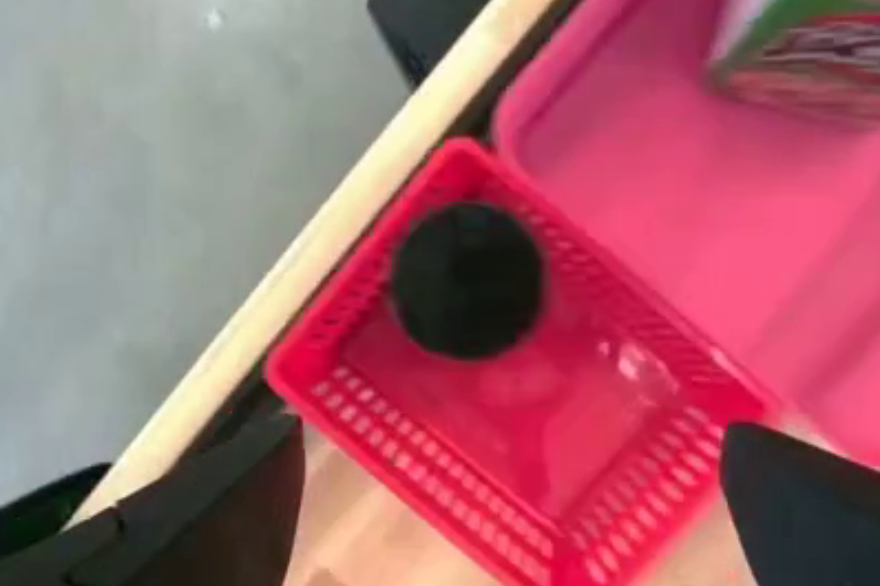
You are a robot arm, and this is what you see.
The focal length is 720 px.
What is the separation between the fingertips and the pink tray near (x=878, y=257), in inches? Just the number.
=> 10.0
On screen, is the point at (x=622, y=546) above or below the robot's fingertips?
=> below
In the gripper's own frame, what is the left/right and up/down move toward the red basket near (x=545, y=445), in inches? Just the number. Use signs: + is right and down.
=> +1.2, +4.0
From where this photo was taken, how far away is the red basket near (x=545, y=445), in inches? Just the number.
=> 12.2
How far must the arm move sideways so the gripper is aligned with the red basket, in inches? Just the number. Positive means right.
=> +1.2
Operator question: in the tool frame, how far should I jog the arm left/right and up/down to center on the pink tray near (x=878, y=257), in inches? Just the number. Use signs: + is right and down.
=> +6.6, +0.8
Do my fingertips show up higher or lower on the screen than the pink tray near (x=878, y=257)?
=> lower
